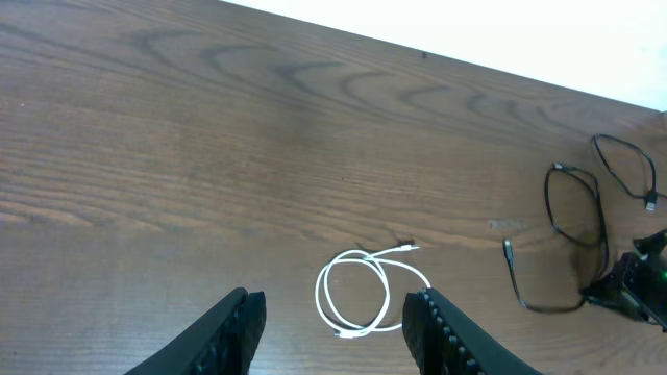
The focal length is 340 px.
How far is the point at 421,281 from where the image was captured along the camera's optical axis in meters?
0.49

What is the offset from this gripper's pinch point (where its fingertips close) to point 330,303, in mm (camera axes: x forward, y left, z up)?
(344, 6, -117)

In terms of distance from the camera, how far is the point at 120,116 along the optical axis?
422mm

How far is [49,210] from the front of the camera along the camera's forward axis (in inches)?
14.68

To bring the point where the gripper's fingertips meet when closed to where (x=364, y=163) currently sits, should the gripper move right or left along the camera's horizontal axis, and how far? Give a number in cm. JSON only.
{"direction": "right", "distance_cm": 4.3}

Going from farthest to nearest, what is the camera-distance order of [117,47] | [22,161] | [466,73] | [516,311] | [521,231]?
[466,73] → [521,231] → [516,311] → [117,47] → [22,161]

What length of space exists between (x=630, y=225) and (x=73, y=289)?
909mm

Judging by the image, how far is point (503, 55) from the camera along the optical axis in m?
0.62

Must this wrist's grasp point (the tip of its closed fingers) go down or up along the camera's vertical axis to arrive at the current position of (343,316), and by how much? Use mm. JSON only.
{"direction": "down", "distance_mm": 134}

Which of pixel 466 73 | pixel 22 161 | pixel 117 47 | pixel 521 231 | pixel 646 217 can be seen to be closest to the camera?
pixel 22 161

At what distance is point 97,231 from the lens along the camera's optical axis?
382mm

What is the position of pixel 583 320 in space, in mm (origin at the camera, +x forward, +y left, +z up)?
(559, -412, -221)

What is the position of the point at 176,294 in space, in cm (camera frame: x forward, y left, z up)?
(38.9, 18.4, -12.3)

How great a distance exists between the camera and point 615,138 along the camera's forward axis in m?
0.72

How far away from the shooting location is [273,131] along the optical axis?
1.576ft

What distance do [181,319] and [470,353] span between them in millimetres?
397

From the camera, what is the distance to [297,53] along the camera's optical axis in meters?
0.53

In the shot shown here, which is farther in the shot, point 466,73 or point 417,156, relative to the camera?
point 466,73

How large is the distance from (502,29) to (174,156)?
547 millimetres

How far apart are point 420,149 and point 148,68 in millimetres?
413

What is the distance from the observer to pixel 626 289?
0.47 m

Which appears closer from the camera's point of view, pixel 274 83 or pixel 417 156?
pixel 274 83

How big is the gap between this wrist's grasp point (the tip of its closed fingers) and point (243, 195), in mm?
369

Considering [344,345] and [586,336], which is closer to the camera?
[344,345]

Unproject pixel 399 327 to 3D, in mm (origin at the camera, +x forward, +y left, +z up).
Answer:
(459, -87, -190)

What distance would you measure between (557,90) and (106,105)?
0.80 m
